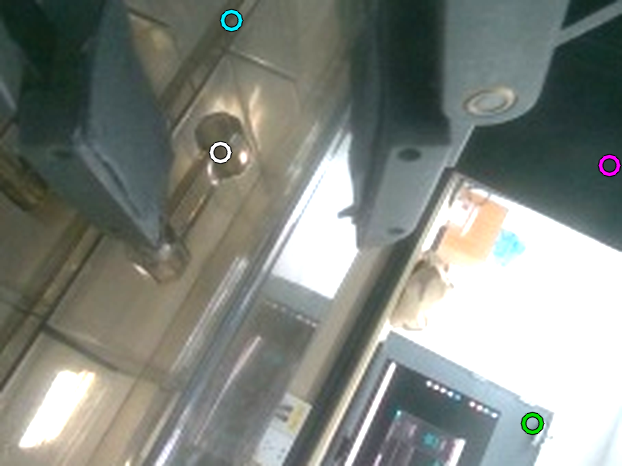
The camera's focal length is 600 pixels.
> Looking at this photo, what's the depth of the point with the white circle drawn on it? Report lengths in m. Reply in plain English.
It's 0.11m away.
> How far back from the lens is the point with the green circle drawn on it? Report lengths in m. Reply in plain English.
Somewhere near 3.53m.
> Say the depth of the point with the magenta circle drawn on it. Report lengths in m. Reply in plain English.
Somewhere near 1.16m.
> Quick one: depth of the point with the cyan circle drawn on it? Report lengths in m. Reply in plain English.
Looks like 0.14m.
